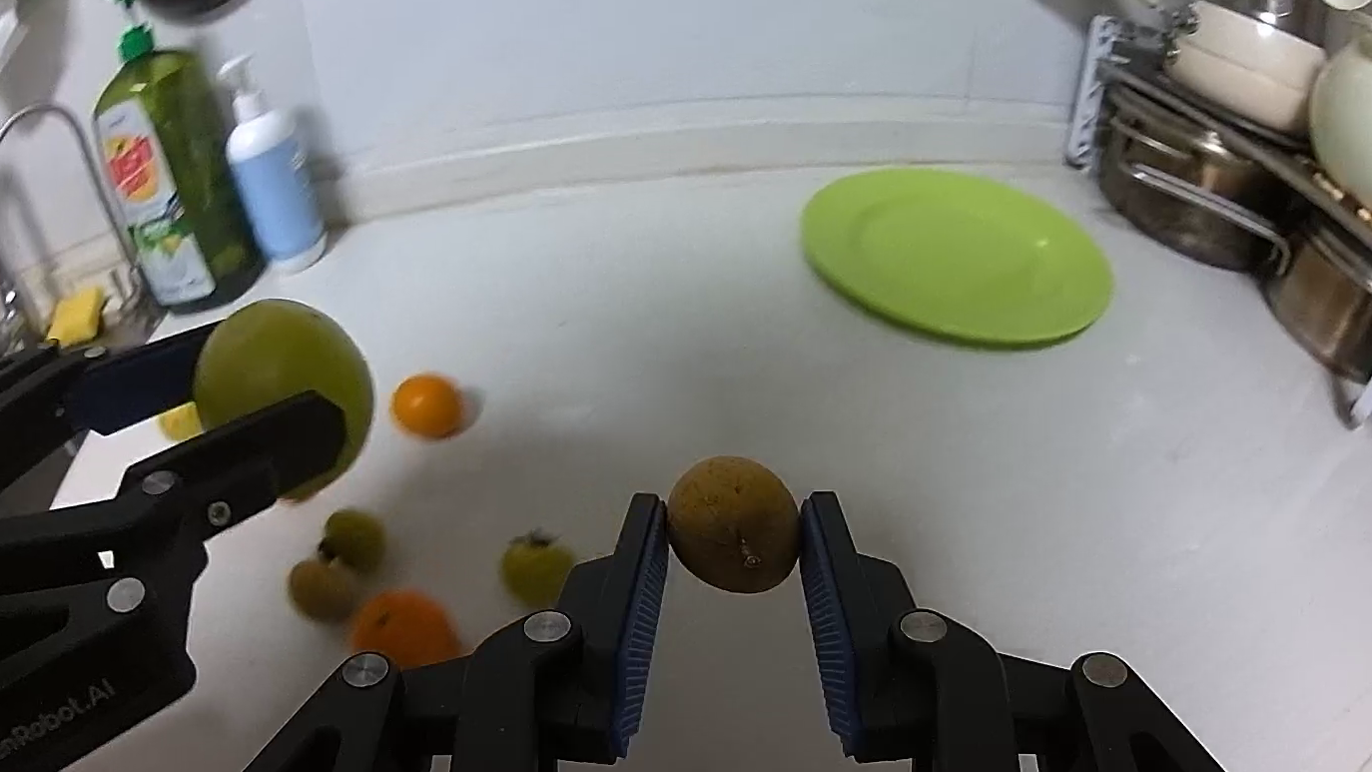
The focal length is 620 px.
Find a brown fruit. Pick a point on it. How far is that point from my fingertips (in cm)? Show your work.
Where the fingertips would meet: at (738, 515), depth ~ 12.9 cm
Brown fruit: at (732, 515), depth ~ 11.0 cm
Ahead = object depth - fingertip depth = 11.0 - 12.9 = -1.9 cm
Right of the fingertips ~ -0.1 cm
Down from the fingertips ~ -0.5 cm
Total distance = sqrt(ahead**2 + right**2 + down**2) = sqrt((-1.9)**2 + (-0.1)**2 + (-0.5)**2) = 2.0 cm
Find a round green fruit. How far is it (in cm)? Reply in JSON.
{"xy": [277, 349], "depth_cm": 10.6}
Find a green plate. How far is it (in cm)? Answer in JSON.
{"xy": [954, 255], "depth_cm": 41.1}
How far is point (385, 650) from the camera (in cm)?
16.7
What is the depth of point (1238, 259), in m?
0.402
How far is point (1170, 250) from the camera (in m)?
0.438
